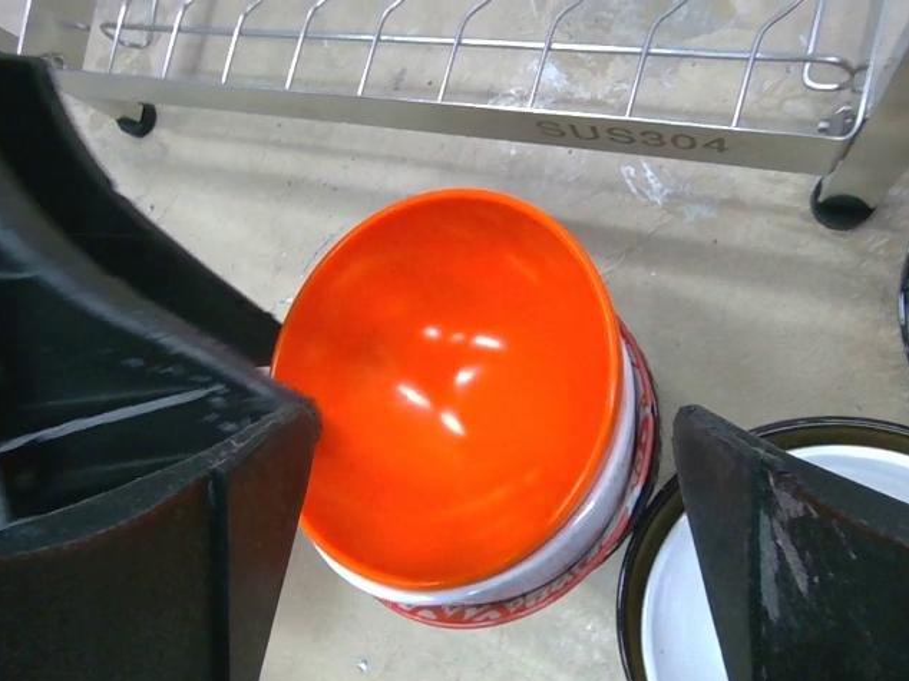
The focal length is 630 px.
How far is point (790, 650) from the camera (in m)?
0.093
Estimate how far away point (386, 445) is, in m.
0.207
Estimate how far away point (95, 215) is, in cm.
18.7
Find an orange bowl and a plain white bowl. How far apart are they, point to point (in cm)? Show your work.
Orange bowl: at (448, 347), depth ≈ 21.3 cm
Plain white bowl: at (569, 544), depth ≈ 16.1 cm
Offset in the image plane ≈ 6.3 cm
Depth offset = 21.3 - 16.1 = 5.2 cm
Total distance = sqrt(offset in the image plane^2 + depth offset^2) = sqrt(6.3^2 + 5.2^2) = 8.2 cm
